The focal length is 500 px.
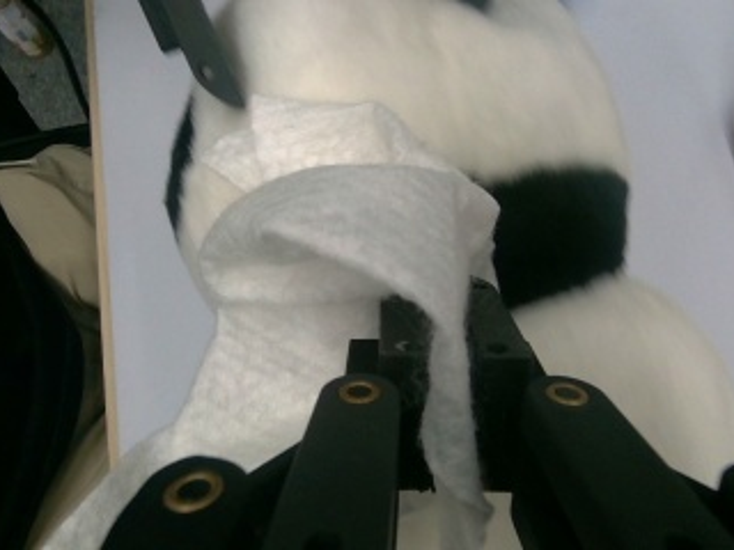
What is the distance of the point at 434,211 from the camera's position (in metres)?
0.091

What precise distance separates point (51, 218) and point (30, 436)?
5.45 inches

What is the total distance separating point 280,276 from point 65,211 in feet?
0.974

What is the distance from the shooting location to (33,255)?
0.330 metres

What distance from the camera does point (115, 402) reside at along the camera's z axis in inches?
8.68

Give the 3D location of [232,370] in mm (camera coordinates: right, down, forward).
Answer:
(-34, 24, 129)

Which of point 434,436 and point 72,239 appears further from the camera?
point 72,239

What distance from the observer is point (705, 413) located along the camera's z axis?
206 millimetres

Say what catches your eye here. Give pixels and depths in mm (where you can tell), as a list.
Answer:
- panda (448, 69)
- white wipe (333, 250): 88 mm

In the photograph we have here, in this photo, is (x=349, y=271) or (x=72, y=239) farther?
(x=72, y=239)

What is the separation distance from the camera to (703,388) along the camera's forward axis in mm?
209

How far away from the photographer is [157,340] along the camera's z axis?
227mm

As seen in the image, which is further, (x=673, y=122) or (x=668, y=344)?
(x=673, y=122)

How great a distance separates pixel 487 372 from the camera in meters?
0.076

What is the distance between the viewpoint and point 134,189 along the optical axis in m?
0.248

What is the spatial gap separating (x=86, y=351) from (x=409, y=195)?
0.322 meters

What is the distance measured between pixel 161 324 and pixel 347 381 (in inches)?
7.02

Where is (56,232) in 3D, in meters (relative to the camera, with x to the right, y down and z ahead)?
(-0.205, -0.028, 0.334)
